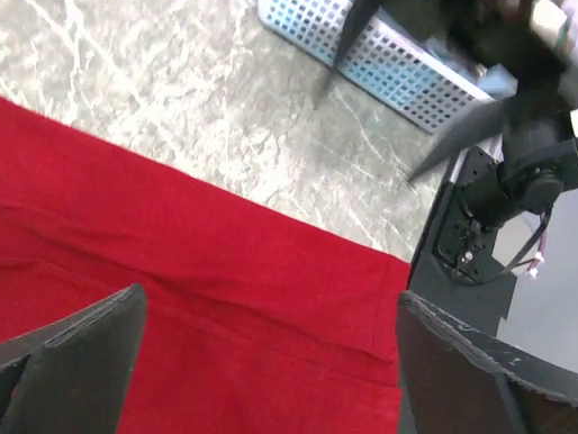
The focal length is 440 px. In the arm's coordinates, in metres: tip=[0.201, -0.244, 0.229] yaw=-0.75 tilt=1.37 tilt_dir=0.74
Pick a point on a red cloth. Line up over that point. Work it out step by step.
Red cloth: pixel (261, 407)
Where the gripper would land: (172, 393)
Offset right in the picture ≈ 0.071 m
Offset up in the picture ≈ -0.005 m
Picture right, in the arm's axes = (cos(yaw), sin(yaw)) = (cos(-0.75), sin(-0.75)) = (0.732, -0.682)
Picture up, in the arm's axes = (-sin(yaw), cos(yaw)) = (0.682, 0.732)
Move = offset right × picture right + offset up × picture up = 0.071 × (0.732, -0.682) + (-0.005) × (0.682, 0.732) = (0.049, -0.052) m
Target = tip + move = (0.201, -0.244) + (0.049, -0.052) = (0.250, -0.296) m
Distance to move = √(0.049² + (-0.052)²) = 0.071 m
Lined up already (within 0.02 m)? 0.071 ≥ 0.02, so no
